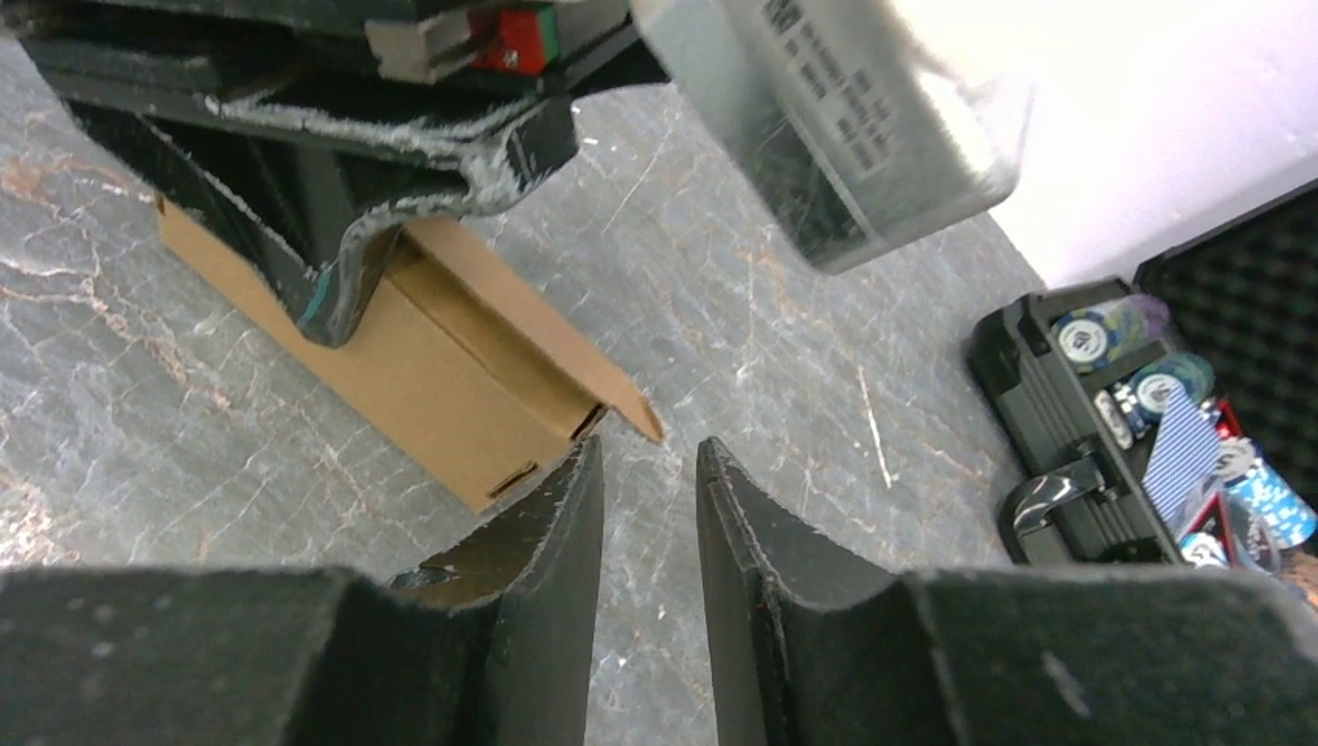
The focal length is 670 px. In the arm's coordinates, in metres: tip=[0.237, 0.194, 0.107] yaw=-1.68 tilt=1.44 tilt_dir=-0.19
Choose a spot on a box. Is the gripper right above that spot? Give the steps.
Box: at (468, 372)
Spot straight below the gripper: (492, 554)
Offset right in the image ≈ -0.036 m
Offset up in the image ≈ 0.023 m
Image right, in the arm's axes = (cos(yaw), sin(yaw)) = (cos(-1.68), sin(-1.68)) = (-0.109, -0.994)
Image up, in the arm's axes = (-sin(yaw), cos(yaw)) = (0.994, -0.109)
Move = offset right · image right + offset up · image up = -0.036 · (-0.109, -0.994) + 0.023 · (0.994, -0.109) = (0.027, 0.033) m
Goal = tip + move = (0.237, 0.194) + (0.027, 0.033) = (0.264, 0.227) m
Length of the move = √(0.027² + 0.033²) = 0.043 m
Lined up (within 0.02 m)? 0.043 ≥ 0.02, so no
